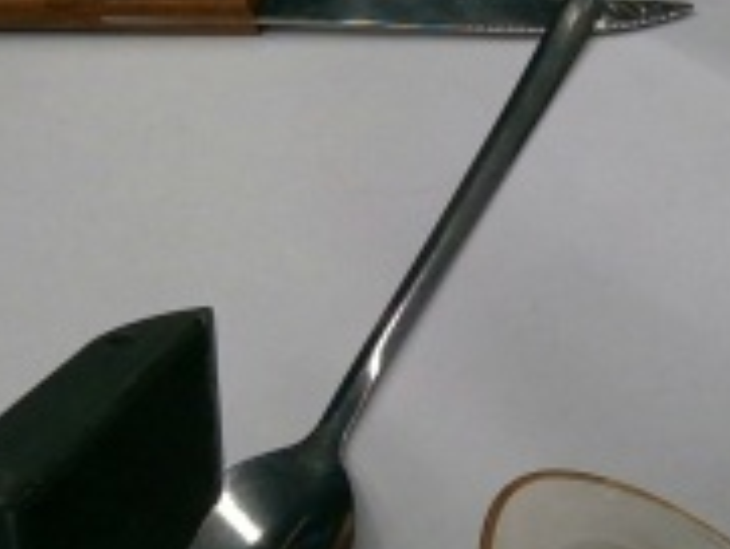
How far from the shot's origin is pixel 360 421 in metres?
0.150

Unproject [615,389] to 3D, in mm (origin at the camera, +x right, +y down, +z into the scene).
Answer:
(43, 20, 145)

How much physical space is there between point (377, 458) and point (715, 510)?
5.5cm

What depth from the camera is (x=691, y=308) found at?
0.501 ft

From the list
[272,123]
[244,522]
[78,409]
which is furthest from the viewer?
[272,123]

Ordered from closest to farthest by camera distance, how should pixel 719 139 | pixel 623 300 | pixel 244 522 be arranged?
1. pixel 244 522
2. pixel 623 300
3. pixel 719 139

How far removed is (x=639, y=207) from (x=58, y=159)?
0.129 metres

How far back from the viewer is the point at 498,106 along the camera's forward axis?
19.6 centimetres

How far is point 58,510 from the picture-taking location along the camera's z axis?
0.065 m

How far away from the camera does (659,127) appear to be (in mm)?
184

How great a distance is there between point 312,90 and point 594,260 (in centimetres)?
8.3

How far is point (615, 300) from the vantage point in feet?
0.515

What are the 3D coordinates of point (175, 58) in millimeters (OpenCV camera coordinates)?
(-46, -54, 227)

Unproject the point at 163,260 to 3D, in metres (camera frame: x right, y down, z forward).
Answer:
(-0.039, -0.003, 0.182)

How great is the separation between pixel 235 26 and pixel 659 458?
0.495ft

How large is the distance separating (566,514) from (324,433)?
0.139 feet

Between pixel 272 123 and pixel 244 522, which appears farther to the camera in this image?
pixel 272 123

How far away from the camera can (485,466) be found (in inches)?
5.53

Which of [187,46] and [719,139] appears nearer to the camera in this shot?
[719,139]

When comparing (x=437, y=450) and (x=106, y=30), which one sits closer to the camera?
(x=437, y=450)

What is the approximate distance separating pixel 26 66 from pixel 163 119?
0.048 metres

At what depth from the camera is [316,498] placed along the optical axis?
135 millimetres

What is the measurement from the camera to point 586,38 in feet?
0.678
